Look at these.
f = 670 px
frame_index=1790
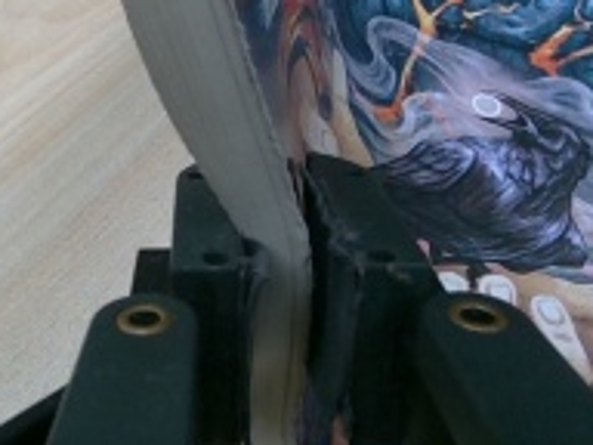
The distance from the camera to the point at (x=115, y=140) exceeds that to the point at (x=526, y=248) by 0.028 m.
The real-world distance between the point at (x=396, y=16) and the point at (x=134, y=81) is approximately 0.075 m.
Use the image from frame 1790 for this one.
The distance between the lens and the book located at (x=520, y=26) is 0.185 m.
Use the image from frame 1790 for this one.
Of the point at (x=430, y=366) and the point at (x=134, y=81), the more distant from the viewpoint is the point at (x=134, y=81).
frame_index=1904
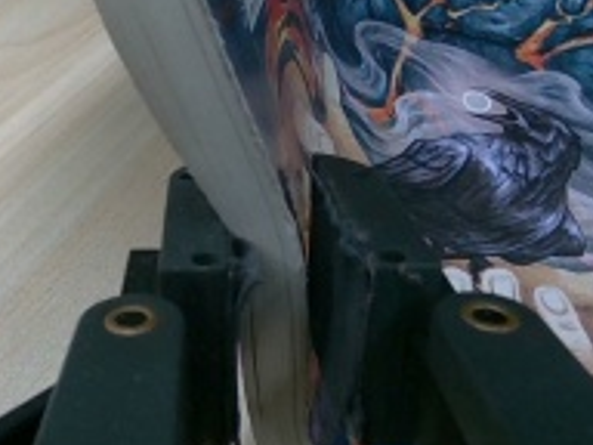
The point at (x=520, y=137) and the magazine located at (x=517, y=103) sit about 0.012 m from each other.
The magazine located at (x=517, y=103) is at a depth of 0.170 m.
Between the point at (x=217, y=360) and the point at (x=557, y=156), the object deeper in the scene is the point at (x=557, y=156).
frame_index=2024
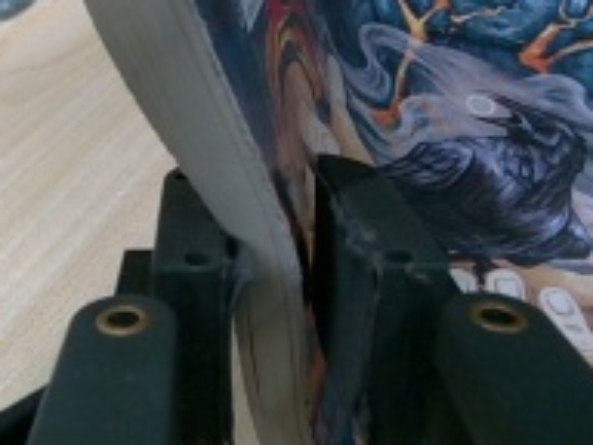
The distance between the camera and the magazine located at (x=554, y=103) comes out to 0.174 m.
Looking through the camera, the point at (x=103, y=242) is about 0.163 m away.
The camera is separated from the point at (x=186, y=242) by 0.079 m.
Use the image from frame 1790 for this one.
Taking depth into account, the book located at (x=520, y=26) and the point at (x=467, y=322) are 0.136 m apart.
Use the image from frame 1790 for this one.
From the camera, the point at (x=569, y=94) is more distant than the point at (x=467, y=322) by 0.101 m.
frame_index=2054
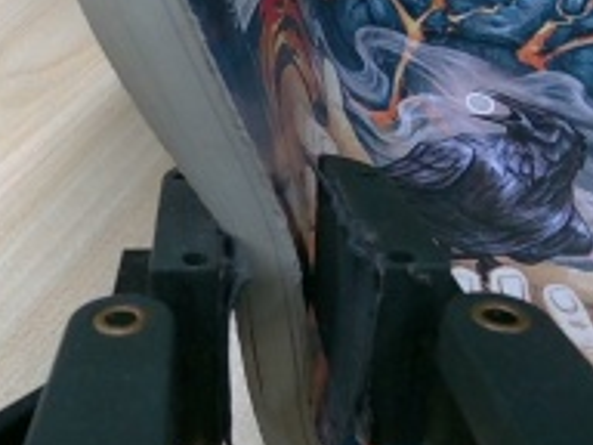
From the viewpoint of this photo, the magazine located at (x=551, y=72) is 0.181 m away.
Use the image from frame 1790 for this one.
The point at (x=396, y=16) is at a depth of 0.185 m.
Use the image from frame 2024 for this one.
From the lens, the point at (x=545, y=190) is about 0.161 m away.
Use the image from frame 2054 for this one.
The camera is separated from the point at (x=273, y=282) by 0.087 m.
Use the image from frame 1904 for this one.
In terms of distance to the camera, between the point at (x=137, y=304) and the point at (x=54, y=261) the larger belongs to the point at (x=54, y=261).
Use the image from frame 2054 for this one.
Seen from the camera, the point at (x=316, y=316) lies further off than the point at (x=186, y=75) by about 0.023 m.
